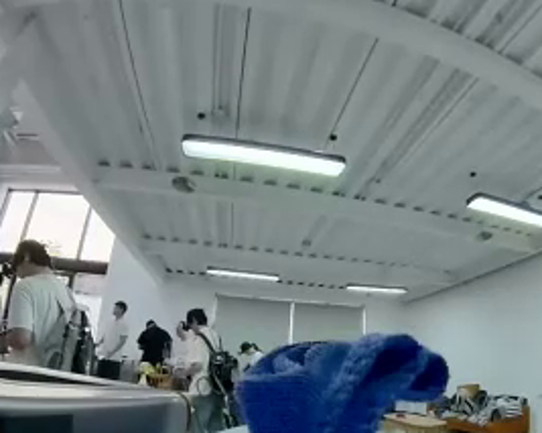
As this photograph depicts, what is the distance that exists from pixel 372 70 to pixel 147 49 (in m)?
1.46

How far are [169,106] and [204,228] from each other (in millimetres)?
2217

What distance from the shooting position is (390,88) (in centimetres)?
202.5

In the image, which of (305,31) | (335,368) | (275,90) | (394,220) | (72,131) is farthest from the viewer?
(394,220)

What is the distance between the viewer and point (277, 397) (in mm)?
72

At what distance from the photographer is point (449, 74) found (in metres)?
1.82

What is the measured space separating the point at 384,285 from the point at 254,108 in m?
4.00

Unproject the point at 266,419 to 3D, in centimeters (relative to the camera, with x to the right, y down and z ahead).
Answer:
(-0.2, 5.2, 6.9)

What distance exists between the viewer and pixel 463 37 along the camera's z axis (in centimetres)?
154.1

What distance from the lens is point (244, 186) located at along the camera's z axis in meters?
3.12

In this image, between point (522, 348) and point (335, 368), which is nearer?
point (335, 368)

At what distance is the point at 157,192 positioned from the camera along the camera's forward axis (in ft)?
9.87

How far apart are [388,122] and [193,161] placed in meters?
1.77

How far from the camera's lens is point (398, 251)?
4.52m

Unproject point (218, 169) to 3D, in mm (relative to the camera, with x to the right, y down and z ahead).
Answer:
(-515, -460, 3053)

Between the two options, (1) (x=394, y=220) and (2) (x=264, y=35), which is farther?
(1) (x=394, y=220)

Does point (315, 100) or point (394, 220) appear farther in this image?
point (394, 220)

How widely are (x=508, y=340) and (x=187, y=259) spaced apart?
211.37 inches

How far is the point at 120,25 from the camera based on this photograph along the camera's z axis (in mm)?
1782

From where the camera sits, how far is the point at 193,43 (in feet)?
6.23

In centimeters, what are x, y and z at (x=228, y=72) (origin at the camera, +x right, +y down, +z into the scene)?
(-29.6, -98.5, 208.0)

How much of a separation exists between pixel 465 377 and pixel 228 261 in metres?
4.56

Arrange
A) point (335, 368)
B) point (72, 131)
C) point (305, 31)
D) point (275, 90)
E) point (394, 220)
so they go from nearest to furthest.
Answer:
1. point (335, 368)
2. point (305, 31)
3. point (275, 90)
4. point (72, 131)
5. point (394, 220)
